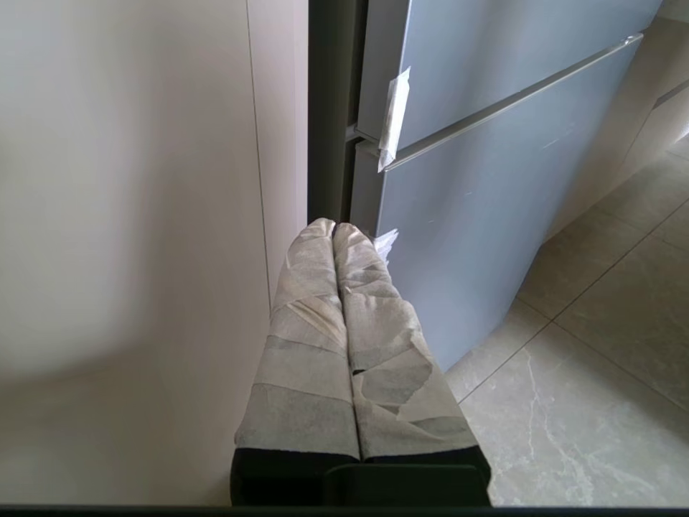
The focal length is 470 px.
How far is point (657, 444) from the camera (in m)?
1.083
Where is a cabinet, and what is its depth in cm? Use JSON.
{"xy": [47, 215], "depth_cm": 37.6}
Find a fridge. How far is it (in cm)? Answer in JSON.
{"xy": [476, 237], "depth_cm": 77.9}
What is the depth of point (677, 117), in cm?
165.0
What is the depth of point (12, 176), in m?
0.342
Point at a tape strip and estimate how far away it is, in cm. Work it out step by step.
Pixel: (392, 115)
Endpoints: (385, 170), (402, 71)
Apparent span = √((402 - 385)² + (170 - 71)²) = 100 px
Real span ≈ 10.3 cm
Distance = focal length × real span / apparent span = 470 × 10.3 / 100 = 48.4 cm
